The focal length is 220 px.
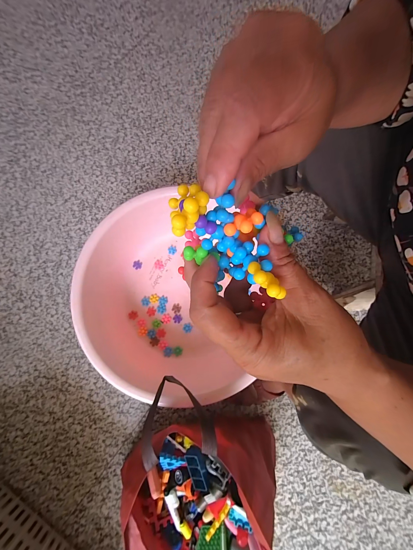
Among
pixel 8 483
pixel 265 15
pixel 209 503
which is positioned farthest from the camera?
pixel 8 483

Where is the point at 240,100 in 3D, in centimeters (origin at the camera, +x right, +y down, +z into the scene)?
(1.5, -7.8, 9.9)

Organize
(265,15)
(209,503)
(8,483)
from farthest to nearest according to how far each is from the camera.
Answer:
(8,483) → (209,503) → (265,15)

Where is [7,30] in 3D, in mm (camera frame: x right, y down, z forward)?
(-734, -902, 821)

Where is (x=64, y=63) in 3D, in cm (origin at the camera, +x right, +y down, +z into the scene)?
(-51.2, -76.2, 80.1)

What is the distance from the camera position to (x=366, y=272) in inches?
27.95

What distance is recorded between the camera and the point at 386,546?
0.613 metres

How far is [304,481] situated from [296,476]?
25 millimetres

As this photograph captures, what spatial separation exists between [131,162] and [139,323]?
523 mm

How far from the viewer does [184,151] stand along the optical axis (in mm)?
750

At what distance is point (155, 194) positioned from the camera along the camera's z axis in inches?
21.13

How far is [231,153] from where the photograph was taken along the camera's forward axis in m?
0.107

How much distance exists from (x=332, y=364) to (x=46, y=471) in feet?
2.747

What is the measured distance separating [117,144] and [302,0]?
0.919 meters

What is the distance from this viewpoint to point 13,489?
586 mm

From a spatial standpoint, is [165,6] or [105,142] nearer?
[105,142]

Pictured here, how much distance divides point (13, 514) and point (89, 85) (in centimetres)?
126.9

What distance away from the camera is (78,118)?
76.2 cm

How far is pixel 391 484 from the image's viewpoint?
0.764 feet

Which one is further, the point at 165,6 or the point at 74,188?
the point at 165,6

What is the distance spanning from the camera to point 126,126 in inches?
29.85

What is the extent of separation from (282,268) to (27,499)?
0.914m

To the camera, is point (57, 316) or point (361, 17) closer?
point (361, 17)
